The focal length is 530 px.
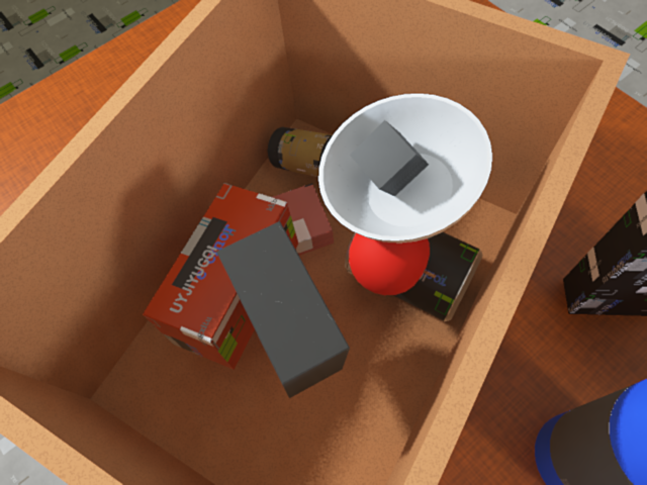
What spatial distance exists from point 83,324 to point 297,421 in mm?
203

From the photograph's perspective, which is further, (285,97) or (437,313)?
(285,97)

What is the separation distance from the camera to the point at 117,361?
1.666 ft

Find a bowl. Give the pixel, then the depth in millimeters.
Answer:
[430,191], 408 millimeters

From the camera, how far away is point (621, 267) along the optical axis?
0.405 metres

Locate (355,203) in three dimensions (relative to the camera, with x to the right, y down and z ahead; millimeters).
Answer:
(25, -31, 414)

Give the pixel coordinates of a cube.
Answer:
[388, 159]

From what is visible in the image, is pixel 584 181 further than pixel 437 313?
Yes

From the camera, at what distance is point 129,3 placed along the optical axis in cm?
199.1

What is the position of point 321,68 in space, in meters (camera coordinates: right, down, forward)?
(-0.002, -0.173, 0.522)

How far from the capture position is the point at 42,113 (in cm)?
65.4

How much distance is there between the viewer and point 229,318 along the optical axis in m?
0.416

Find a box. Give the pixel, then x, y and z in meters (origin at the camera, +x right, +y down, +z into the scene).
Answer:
(285, 308), at (-0.023, 0.040, 0.315)

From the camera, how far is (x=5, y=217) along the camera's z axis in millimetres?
330

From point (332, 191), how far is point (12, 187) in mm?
420

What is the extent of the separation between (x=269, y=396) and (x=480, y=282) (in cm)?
23.3

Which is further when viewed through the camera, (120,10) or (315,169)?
(120,10)

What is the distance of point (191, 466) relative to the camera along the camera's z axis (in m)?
0.463

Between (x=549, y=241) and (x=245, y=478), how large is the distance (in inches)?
14.70

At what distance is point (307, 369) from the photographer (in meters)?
0.303
